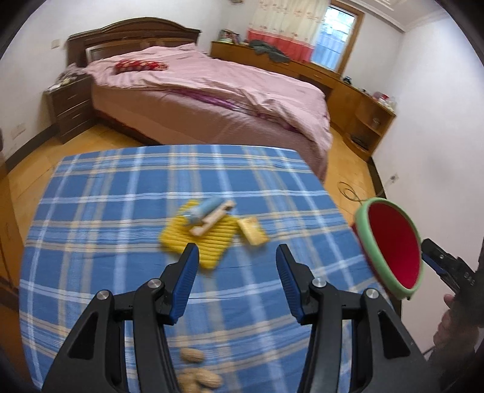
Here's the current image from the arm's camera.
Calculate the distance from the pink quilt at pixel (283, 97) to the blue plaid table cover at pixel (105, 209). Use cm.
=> 88.5cm
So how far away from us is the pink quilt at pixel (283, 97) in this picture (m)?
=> 0.804m
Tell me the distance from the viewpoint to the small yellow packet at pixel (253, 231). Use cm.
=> 23.5cm
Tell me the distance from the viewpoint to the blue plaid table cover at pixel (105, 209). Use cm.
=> 21.8cm
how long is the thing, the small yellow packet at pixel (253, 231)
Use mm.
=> 42mm
